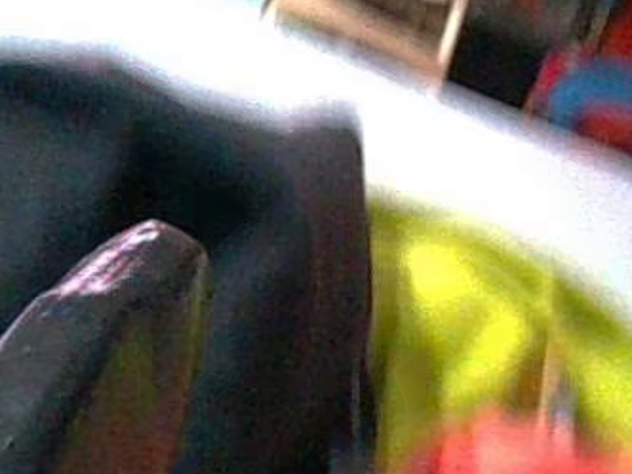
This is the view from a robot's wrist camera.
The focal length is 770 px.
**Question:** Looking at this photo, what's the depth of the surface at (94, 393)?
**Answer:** ~68mm

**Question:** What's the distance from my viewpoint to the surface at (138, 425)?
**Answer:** ~81mm

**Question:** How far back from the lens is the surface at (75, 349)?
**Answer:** ~70mm

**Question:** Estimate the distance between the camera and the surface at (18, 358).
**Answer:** ~70mm

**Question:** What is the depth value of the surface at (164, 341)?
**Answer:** ~86mm

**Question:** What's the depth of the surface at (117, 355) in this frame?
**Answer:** ~72mm

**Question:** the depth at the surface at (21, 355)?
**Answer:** ~70mm

